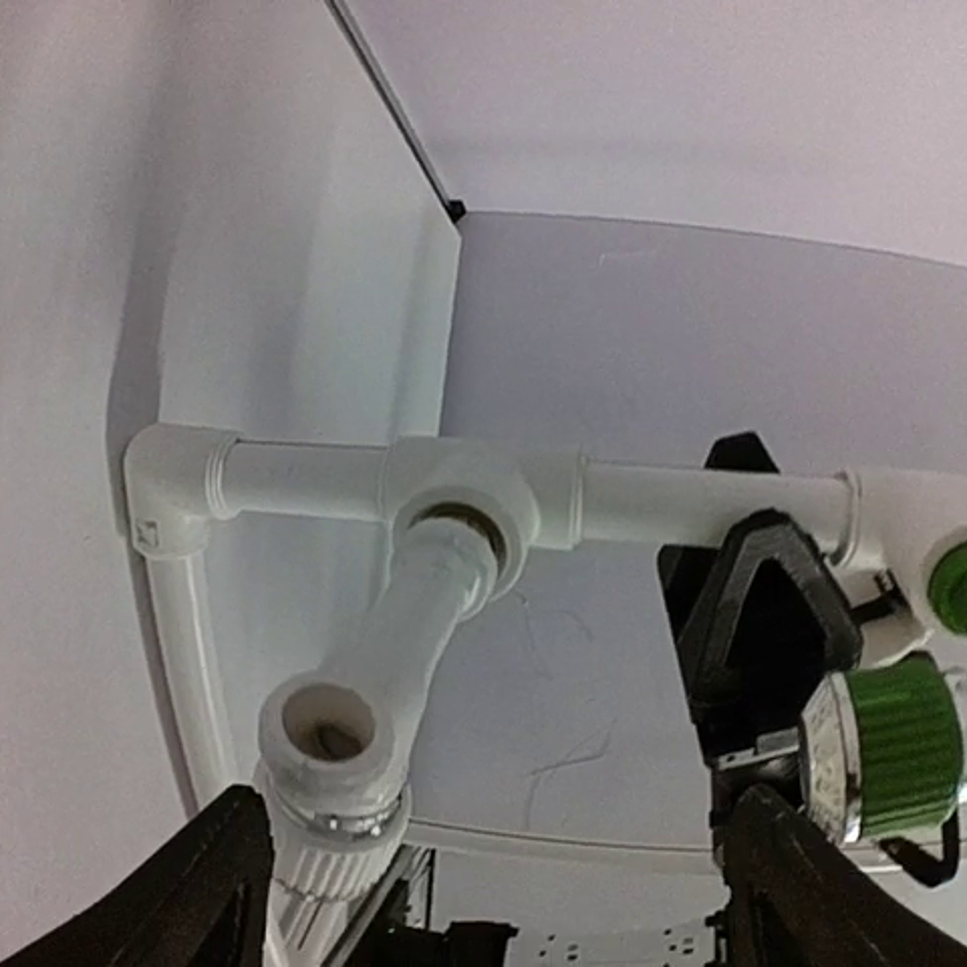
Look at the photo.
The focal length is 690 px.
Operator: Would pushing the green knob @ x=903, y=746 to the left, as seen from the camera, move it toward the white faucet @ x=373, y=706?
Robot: yes
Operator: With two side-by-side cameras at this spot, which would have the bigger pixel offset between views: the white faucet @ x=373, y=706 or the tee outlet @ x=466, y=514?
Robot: the white faucet
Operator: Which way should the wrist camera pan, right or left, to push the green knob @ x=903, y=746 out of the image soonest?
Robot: left
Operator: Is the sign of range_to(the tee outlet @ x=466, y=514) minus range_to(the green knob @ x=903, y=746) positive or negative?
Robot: positive
